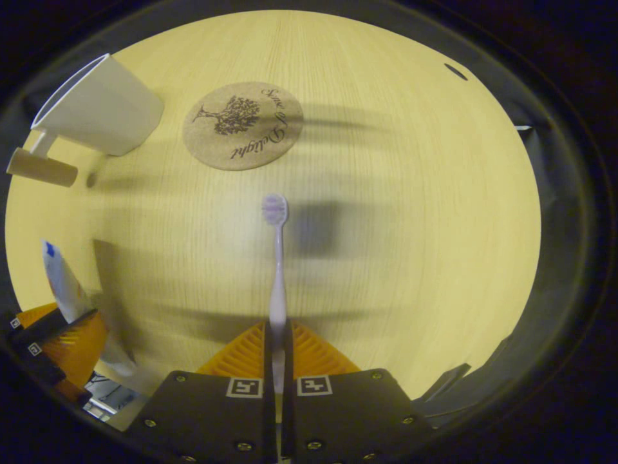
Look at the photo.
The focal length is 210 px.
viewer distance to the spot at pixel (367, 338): 6 inches
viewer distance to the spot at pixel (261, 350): 4 inches
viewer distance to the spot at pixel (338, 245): 6 inches
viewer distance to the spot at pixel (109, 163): 4 inches
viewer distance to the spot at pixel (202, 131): 5 inches
